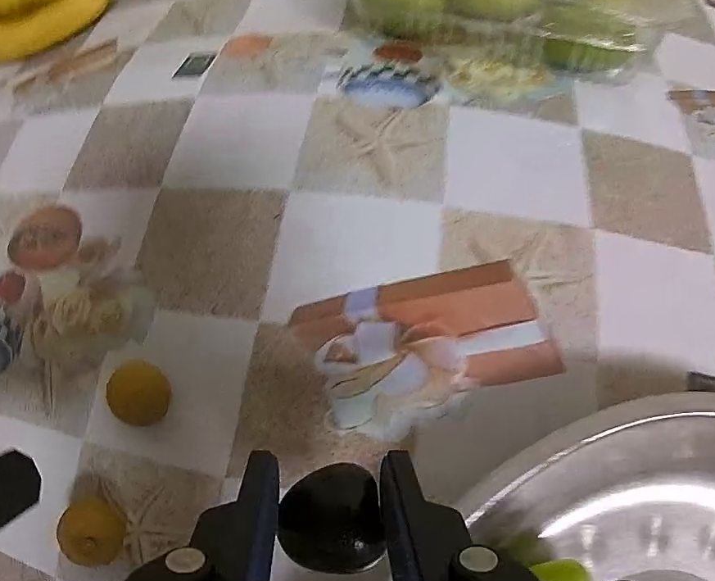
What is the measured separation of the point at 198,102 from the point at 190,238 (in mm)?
90

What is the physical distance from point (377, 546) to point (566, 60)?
24.9cm

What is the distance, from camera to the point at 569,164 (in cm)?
21.6

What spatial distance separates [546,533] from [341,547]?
80 millimetres

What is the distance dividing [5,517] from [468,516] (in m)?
0.133

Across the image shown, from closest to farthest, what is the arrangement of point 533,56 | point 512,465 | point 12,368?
point 512,465 → point 12,368 → point 533,56

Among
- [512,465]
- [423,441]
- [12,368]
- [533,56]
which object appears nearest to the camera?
[512,465]

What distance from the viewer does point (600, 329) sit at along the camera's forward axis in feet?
0.596

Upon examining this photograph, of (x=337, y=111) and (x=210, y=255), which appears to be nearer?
(x=210, y=255)

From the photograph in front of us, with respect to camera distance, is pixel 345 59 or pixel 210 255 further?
pixel 345 59

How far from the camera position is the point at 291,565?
0.155 m

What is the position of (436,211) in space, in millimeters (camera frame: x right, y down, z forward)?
(34, -34, 209)

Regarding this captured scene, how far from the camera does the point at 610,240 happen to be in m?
0.198

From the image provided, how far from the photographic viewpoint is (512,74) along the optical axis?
9.60 inches

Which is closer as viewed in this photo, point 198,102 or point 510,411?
point 510,411

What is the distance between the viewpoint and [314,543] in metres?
0.111

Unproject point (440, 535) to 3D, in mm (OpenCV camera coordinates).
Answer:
(16, 44, 82)

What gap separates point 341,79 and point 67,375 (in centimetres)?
19.8

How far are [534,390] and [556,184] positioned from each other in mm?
95

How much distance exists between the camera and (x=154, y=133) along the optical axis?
24.6 cm

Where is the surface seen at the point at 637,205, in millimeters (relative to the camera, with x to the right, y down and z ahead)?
(130, -42, 205)

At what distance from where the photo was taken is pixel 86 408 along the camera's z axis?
18.5 cm

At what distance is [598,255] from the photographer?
0.195 m
